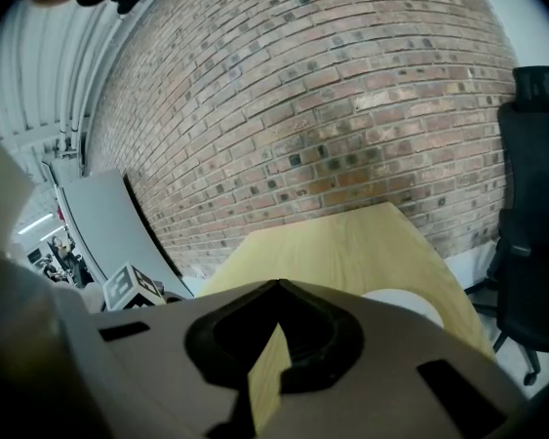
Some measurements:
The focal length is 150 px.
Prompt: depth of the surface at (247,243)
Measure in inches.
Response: Around 24.2 inches.

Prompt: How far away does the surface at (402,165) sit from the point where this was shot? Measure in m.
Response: Close to 0.388 meters.

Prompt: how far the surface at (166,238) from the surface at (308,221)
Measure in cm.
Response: About 117.7 centimeters.

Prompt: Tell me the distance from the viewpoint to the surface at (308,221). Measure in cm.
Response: About 57.9 centimeters.

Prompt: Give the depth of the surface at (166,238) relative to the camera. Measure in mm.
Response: Roughly 1086 millimeters.

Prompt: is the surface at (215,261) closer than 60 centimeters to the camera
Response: no

